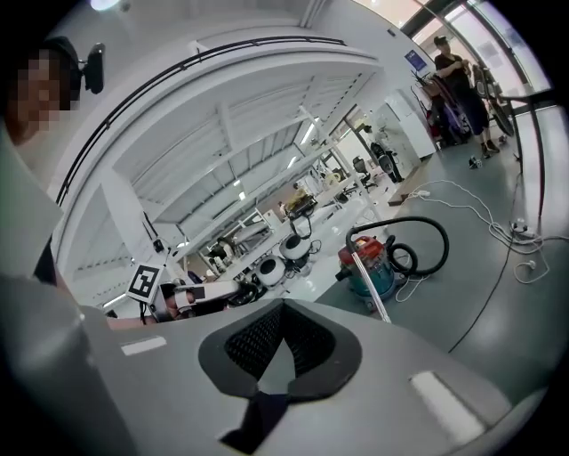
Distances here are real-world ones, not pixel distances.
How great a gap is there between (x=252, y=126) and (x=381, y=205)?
10.368 feet

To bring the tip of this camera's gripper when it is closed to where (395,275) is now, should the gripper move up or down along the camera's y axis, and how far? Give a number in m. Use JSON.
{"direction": "down", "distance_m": 0.259}

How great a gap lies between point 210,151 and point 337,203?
2.46 m

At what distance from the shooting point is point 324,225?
70.44 inches

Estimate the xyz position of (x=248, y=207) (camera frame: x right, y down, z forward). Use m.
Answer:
(-0.459, -0.280, 1.632)

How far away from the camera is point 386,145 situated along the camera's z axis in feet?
8.79

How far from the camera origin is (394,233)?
1199 mm

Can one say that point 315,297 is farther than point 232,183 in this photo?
No

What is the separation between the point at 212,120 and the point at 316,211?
7.380 ft

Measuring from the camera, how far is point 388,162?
2656 mm

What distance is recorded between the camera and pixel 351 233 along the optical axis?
841 millimetres

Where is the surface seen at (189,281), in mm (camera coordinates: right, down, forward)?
(-898, 484, 1063)

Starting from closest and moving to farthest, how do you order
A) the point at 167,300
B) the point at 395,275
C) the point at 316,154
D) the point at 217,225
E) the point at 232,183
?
the point at 167,300, the point at 395,275, the point at 217,225, the point at 316,154, the point at 232,183

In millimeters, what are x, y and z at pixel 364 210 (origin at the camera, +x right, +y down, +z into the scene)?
(897, -222, 1373)

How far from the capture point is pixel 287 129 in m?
1.29

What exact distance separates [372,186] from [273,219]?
160.12 inches

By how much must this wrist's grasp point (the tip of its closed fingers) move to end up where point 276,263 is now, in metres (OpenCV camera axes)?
(-0.083, 0.268, 1.179)

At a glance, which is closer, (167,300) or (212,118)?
(167,300)

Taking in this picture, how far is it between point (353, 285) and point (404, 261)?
1.641 ft

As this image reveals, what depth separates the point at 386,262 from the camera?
0.70 metres

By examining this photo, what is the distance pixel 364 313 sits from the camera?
2.497ft

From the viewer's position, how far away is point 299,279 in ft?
3.88

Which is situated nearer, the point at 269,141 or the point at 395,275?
the point at 395,275

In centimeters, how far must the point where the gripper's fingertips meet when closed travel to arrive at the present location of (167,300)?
20.9

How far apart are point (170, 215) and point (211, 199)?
0.53 m

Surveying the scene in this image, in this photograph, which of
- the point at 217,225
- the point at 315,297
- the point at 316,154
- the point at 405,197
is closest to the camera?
the point at 217,225

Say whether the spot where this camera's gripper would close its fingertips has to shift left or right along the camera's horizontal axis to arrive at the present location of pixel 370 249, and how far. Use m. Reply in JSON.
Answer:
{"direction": "right", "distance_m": 0.523}
